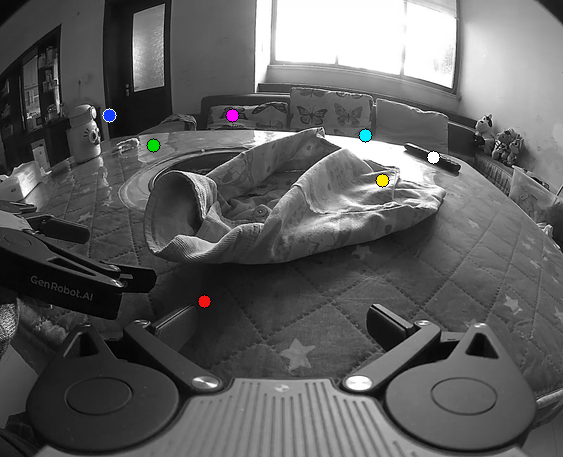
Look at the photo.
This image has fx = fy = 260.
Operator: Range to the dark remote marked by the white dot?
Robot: About 53.1 centimetres.
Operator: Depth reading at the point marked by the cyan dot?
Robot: About 166.1 centimetres.
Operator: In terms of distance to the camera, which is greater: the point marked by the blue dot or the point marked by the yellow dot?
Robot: The point marked by the blue dot.
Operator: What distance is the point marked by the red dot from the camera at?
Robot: About 17.7 centimetres.
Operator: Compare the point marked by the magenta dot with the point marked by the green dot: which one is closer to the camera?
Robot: The point marked by the green dot.
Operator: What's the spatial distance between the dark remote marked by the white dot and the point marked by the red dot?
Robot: About 60.4 centimetres.
